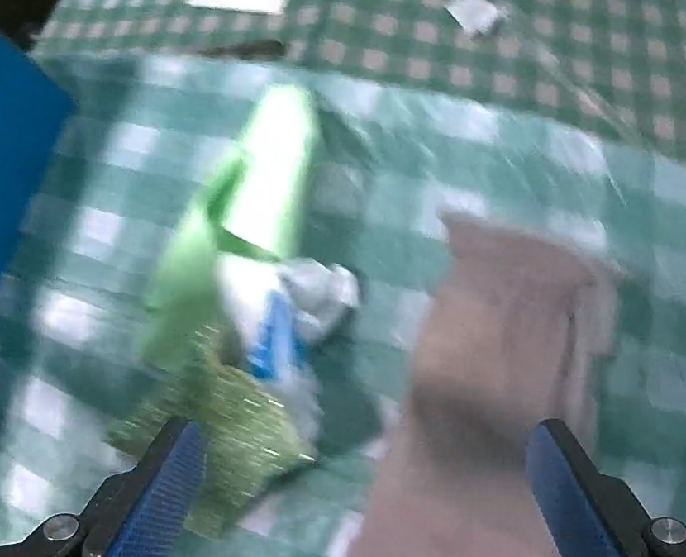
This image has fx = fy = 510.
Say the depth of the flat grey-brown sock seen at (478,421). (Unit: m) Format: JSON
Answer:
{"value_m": 0.191}
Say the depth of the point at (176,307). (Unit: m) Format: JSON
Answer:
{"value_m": 0.251}
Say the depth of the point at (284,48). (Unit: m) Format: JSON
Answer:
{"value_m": 0.687}
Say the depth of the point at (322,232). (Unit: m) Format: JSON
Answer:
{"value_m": 0.271}
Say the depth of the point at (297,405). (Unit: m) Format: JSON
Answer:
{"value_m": 0.224}
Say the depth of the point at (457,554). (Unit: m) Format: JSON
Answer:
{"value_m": 0.194}
